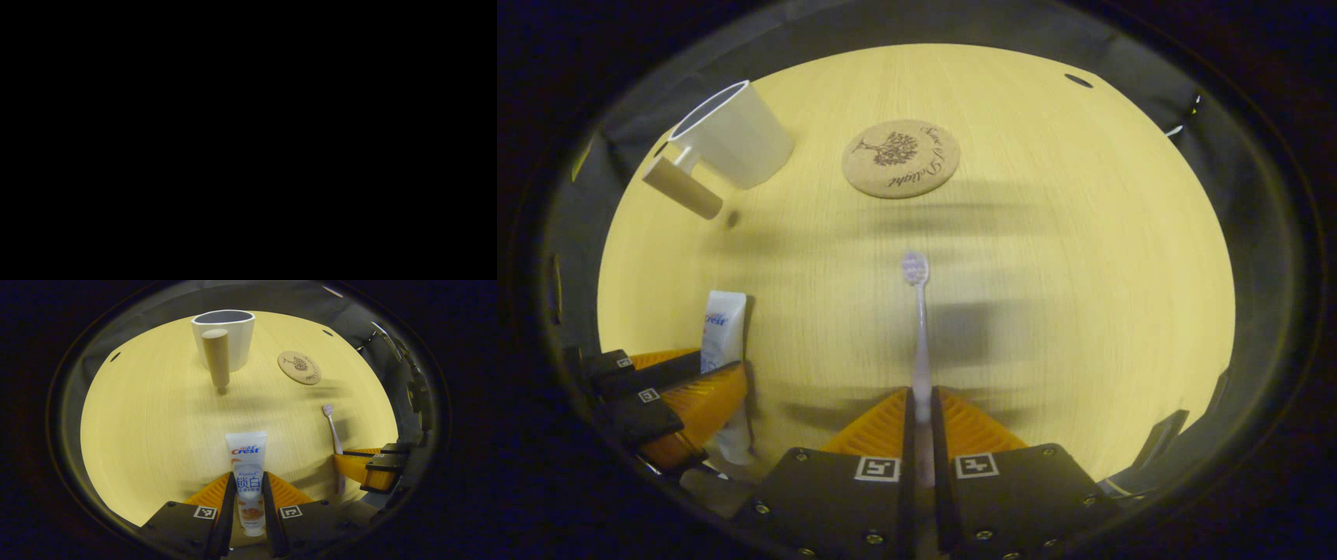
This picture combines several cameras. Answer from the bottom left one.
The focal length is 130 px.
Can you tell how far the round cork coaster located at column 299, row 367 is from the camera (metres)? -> 0.203 metres
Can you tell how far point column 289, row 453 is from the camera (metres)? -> 0.161 metres
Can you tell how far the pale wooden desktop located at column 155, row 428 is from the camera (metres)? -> 0.148 metres
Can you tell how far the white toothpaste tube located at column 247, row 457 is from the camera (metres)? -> 0.141 metres
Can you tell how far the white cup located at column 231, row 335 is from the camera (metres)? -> 0.113 metres
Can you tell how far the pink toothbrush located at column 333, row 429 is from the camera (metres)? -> 0.175 metres
